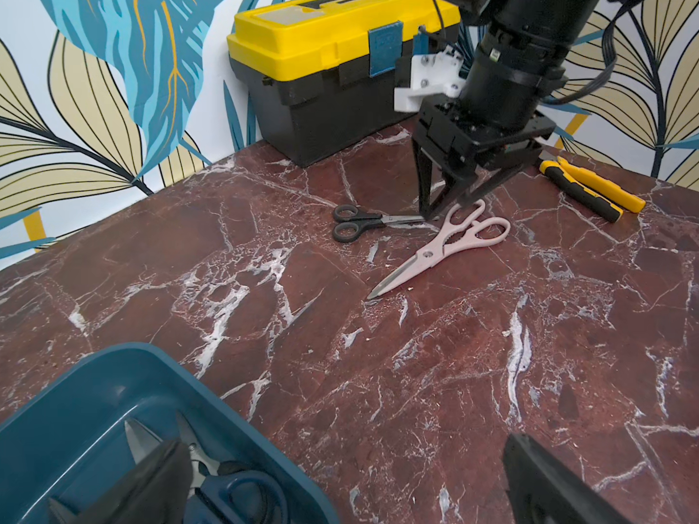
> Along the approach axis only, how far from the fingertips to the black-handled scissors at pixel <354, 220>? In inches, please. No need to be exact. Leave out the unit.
13
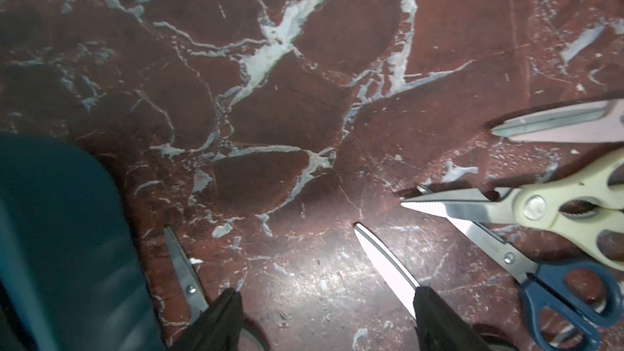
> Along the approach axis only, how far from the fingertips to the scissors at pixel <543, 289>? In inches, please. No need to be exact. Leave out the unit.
2
